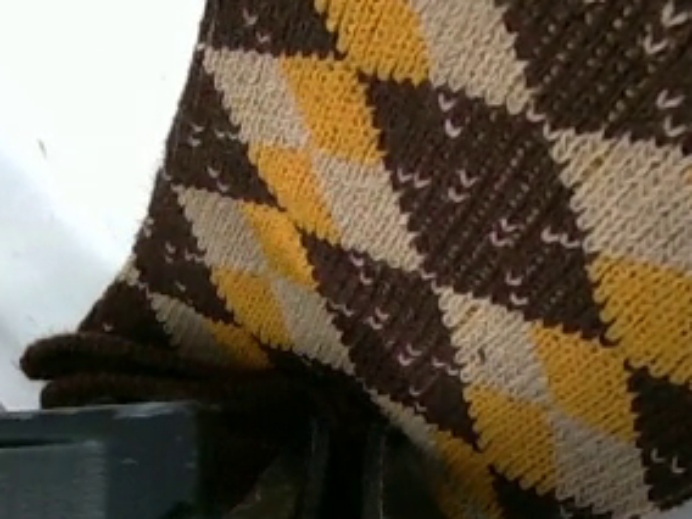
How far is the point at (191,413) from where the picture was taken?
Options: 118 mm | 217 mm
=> 118 mm
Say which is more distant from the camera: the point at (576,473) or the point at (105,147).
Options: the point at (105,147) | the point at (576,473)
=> the point at (105,147)
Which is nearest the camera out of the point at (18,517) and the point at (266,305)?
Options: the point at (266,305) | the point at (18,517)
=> the point at (18,517)
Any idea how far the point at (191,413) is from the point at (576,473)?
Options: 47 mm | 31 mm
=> 47 mm
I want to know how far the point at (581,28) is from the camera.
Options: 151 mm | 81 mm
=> 81 mm
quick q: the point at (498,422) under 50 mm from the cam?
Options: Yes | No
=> No
